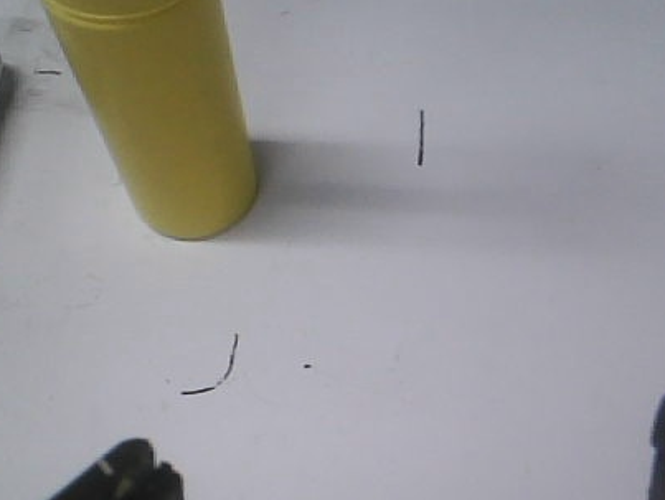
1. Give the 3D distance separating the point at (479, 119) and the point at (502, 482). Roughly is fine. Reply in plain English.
About 20 centimeters, straight-line.
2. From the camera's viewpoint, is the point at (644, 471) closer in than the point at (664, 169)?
Yes
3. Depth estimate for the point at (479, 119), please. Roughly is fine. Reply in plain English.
About 45 centimeters.
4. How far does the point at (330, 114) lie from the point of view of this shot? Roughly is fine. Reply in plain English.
Approximately 45 centimeters.
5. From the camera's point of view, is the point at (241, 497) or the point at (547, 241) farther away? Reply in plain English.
The point at (547, 241), it's more distant.
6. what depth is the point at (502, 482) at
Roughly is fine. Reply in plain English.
Estimated at 34 centimeters.
